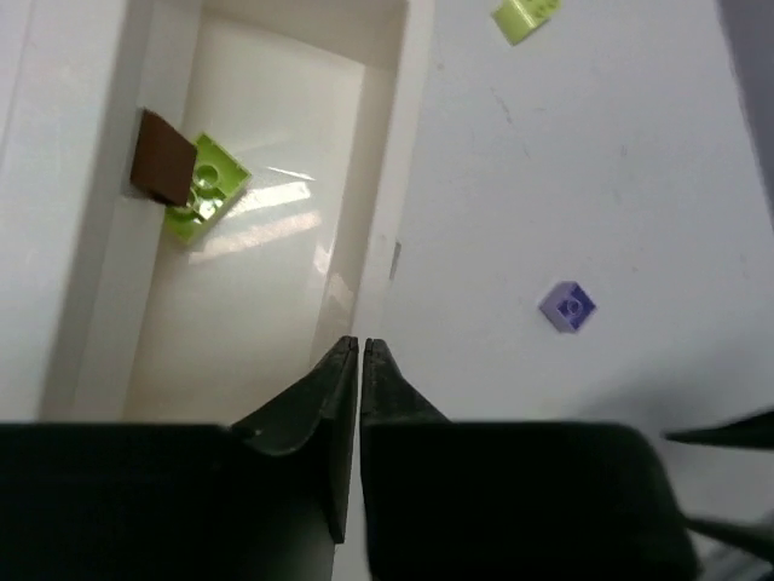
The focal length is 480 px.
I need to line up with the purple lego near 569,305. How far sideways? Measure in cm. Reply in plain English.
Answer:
The side offset from the fingertips to the purple lego near 569,305 works out to 16.6 cm to the right.
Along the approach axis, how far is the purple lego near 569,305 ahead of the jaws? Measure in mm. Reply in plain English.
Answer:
Projected onto the approach axis, the distance from the fingertips to the purple lego near 569,305 comes to 166 mm.
